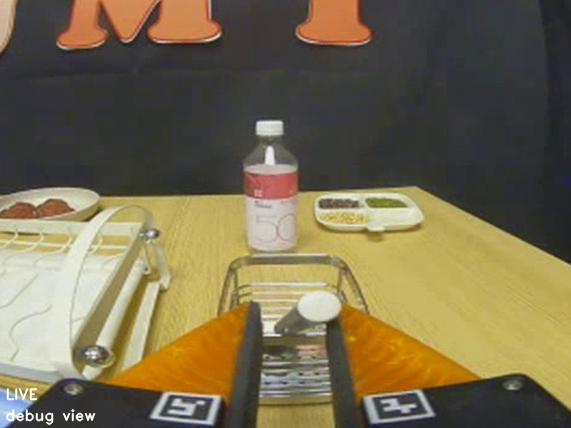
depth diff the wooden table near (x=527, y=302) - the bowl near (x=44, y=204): -0.230 m
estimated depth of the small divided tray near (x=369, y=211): 0.621 m
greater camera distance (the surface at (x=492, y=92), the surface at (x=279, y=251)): The surface at (x=492, y=92)
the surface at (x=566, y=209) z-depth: 0.785 m
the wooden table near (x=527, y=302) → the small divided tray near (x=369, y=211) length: 0.320 m
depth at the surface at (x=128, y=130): 0.714 m
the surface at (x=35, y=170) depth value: 0.716 m
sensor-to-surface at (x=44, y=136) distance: 0.695 m
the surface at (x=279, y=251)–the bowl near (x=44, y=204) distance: 0.403 m
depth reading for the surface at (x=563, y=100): 0.747 m
